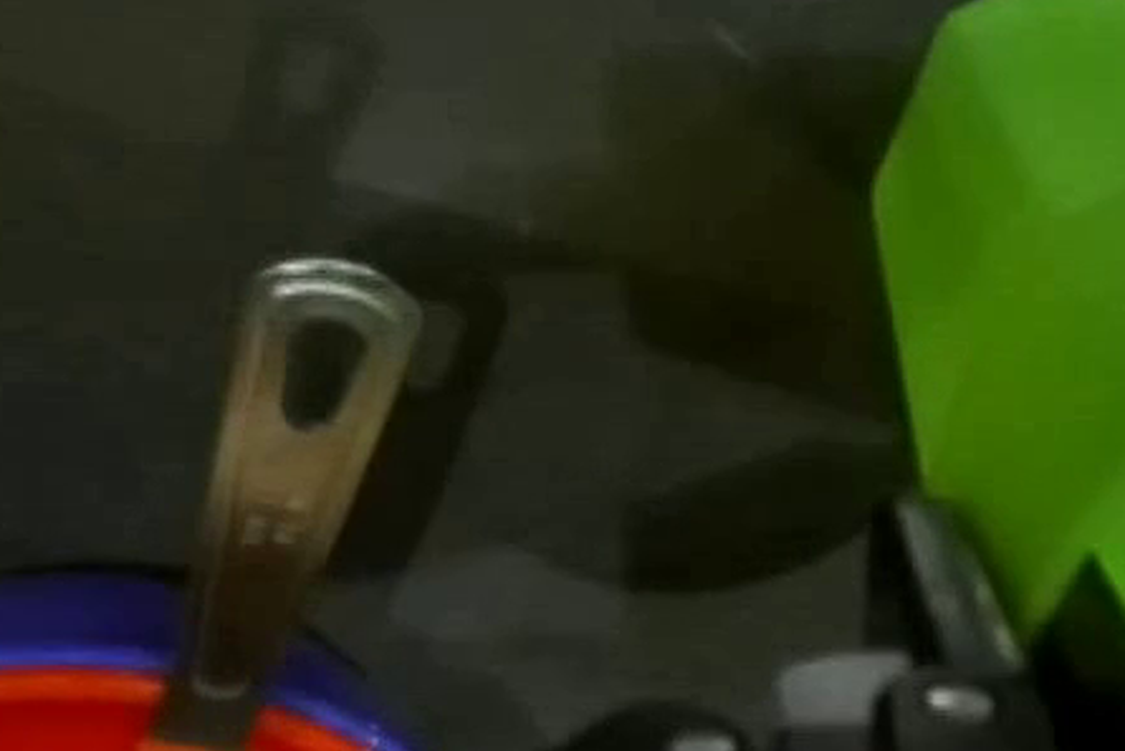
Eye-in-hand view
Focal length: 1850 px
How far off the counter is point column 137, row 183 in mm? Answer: Around 0 millimeters
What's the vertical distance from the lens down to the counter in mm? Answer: Around 241 millimeters
